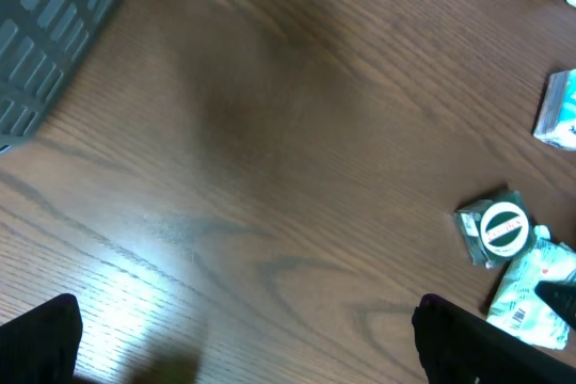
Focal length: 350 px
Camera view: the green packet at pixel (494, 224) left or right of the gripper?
right

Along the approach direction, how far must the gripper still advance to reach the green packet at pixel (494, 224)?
approx. 23.2 cm

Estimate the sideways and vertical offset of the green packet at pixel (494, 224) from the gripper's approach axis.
25.6 cm right, 11.2 cm down

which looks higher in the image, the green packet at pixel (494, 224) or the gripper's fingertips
the green packet at pixel (494, 224)

